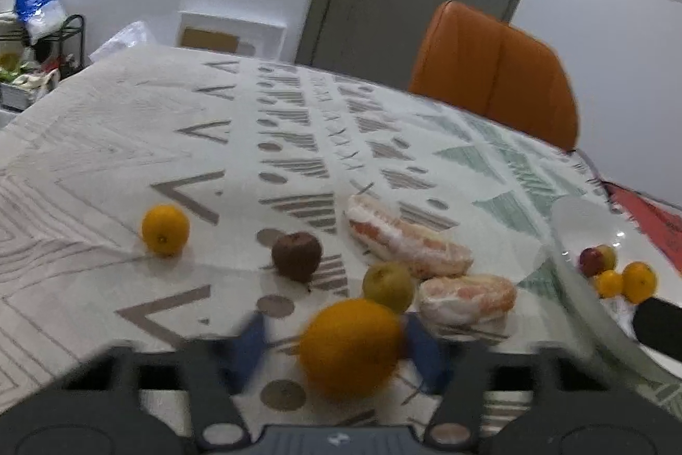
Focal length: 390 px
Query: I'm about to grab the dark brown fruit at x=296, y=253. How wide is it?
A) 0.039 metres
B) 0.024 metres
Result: B) 0.024 metres
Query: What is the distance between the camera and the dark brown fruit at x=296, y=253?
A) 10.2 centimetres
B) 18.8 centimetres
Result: B) 18.8 centimetres
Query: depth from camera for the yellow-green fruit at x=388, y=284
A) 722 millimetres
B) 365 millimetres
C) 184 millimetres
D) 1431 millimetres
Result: C) 184 millimetres
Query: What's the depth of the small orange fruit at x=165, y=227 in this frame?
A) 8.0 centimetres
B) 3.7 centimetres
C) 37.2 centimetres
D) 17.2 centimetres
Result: D) 17.2 centimetres
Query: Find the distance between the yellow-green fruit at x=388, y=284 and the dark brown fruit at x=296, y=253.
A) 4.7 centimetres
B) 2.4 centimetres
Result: A) 4.7 centimetres
